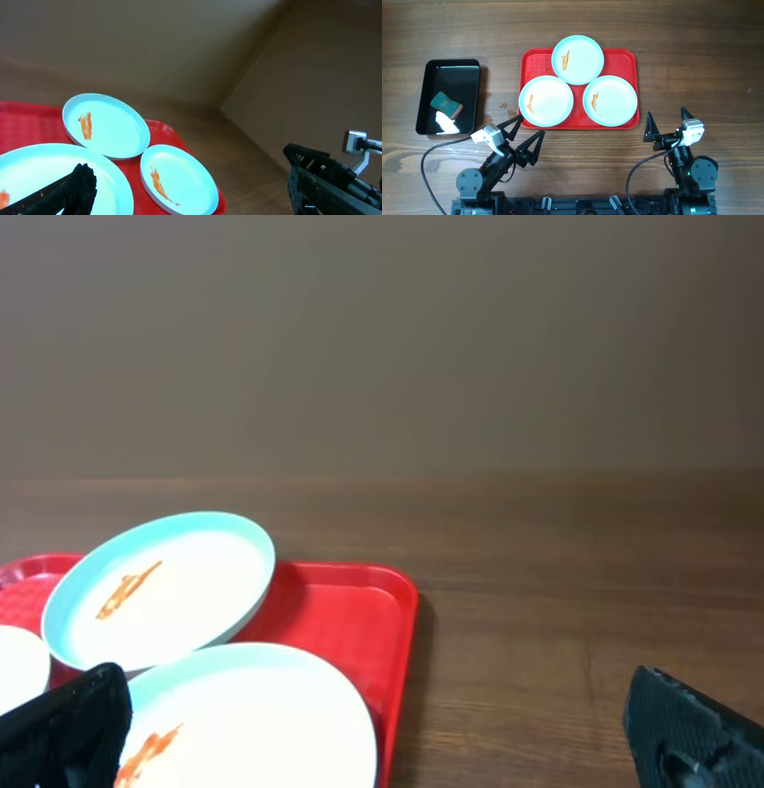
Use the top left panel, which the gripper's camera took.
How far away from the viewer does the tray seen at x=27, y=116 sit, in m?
roughly 0.333 metres
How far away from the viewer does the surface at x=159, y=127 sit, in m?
roughly 0.558 metres
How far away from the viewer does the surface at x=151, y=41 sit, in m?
roughly 0.633 metres
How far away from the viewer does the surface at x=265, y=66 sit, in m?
roughly 0.979 metres
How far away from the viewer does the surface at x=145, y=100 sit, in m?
roughly 0.669 metres
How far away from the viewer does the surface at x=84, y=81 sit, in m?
roughly 0.545 metres
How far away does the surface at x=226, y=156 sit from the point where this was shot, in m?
roughly 0.654 metres
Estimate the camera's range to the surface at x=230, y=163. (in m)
roughly 0.627 metres
